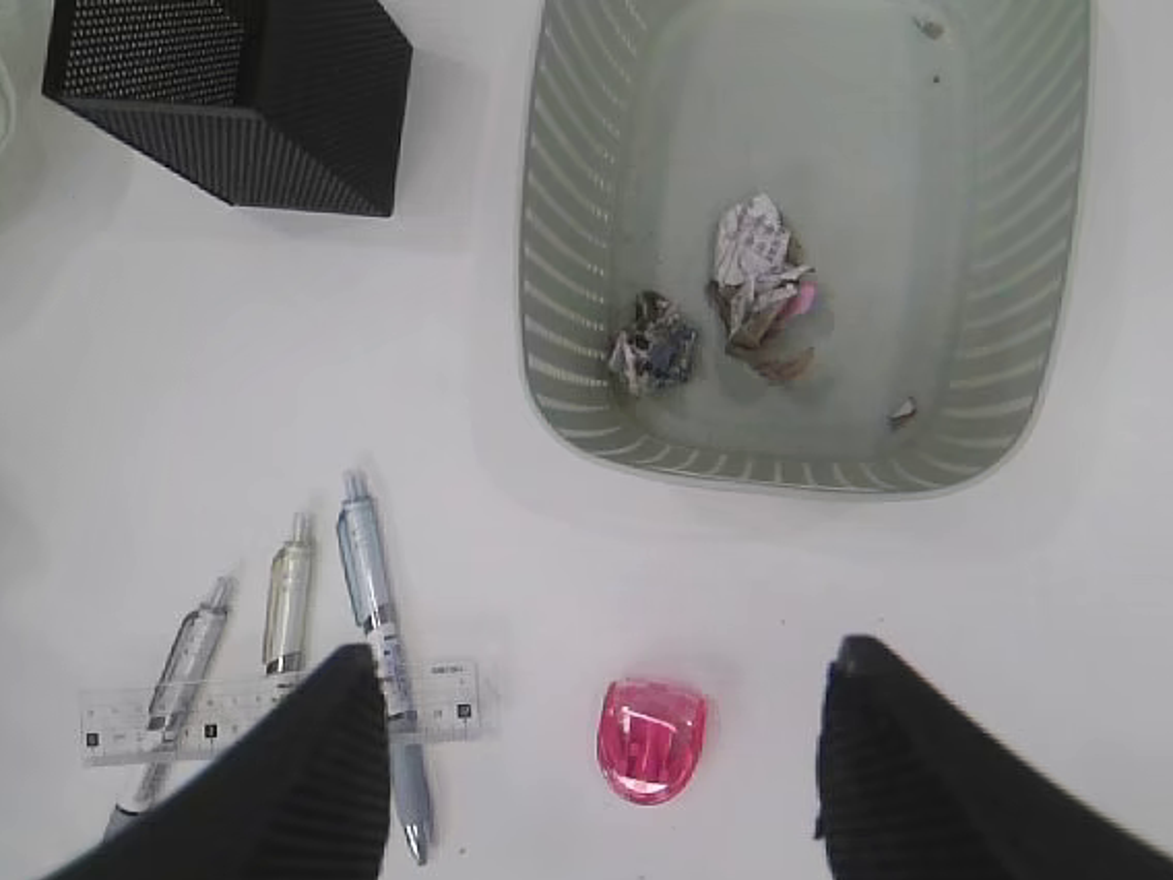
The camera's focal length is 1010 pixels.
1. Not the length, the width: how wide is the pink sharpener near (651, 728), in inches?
around 1.4 inches
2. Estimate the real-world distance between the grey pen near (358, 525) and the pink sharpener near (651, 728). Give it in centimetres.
around 13.6 centimetres
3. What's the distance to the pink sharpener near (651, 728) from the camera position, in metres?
around 0.358 metres
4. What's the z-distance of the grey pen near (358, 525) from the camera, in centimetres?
around 39.2 centimetres
